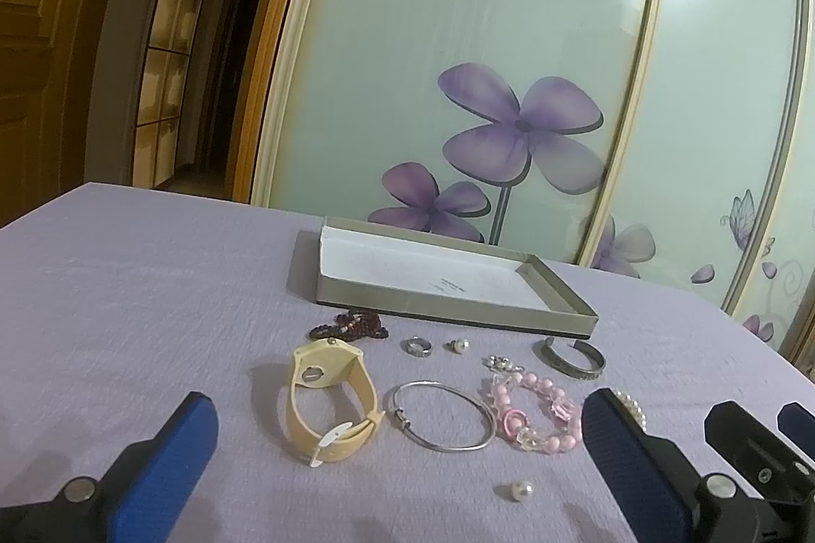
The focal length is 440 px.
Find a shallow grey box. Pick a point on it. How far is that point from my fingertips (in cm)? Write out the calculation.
Where the fingertips would meet: at (401, 388), depth ≈ 13.1 cm
Shallow grey box: at (377, 267), depth ≈ 49.2 cm
Forward = object depth − fingertip depth = 49.2 − 13.1 = 36.1 cm
Right of the fingertips ≈ -2.8 cm
Down from the fingertips ≈ -4.2 cm
Distance = √(forward² + right² + down²) = √(36.1² + (-2.8)² + (-4.2)²) = 36.5 cm
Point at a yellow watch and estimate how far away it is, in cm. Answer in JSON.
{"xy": [322, 364], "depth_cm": 26.5}
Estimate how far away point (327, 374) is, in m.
0.27
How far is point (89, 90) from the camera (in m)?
1.40
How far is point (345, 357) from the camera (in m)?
0.27
